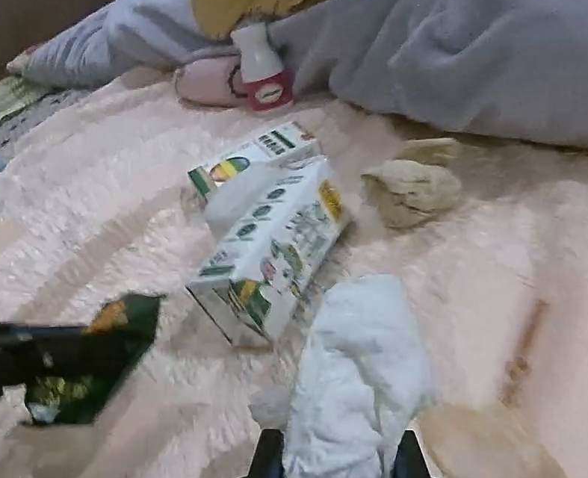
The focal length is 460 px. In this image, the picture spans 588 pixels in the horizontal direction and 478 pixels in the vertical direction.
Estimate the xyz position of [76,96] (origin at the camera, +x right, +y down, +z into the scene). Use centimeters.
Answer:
(-52.3, -36.4, 99.8)

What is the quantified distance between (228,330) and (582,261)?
192mm

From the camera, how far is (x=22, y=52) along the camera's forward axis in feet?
4.502

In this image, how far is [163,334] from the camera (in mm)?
276

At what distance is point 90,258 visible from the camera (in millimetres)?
359

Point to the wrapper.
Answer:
(133,328)

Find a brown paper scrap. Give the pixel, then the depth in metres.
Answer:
(497, 441), 0.150 metres

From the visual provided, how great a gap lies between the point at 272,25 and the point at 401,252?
1.084 feet

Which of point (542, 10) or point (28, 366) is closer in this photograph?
point (28, 366)

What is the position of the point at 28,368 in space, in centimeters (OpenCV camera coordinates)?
(-10.0, 4.3, 14.7)

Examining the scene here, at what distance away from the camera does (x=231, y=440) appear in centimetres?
19.2

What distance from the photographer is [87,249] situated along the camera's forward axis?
373 mm

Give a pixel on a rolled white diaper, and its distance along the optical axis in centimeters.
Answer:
[362, 396], 10.3 centimeters

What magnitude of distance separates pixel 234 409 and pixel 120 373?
58mm

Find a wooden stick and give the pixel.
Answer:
(523, 352)

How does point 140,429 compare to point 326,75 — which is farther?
point 326,75

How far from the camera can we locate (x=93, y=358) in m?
0.179

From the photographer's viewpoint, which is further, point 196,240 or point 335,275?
point 196,240

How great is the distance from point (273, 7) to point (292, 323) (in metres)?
0.386

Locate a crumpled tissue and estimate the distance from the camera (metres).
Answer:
(411, 191), 0.264 metres

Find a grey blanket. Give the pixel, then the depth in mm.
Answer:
(512,45), 241 mm

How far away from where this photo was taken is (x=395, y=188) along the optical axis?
0.264 m

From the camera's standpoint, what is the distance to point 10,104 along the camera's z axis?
48.64 inches
